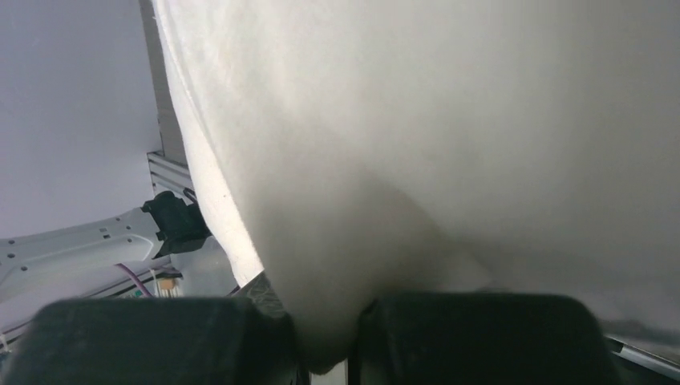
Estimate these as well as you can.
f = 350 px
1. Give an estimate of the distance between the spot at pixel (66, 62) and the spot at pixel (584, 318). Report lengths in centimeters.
~81 cm
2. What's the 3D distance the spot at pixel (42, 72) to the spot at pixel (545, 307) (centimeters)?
The distance is about 80 cm.
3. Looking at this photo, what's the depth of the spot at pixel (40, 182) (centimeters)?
Looks like 64 cm.
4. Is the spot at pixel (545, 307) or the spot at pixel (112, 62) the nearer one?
The spot at pixel (545, 307) is nearer.
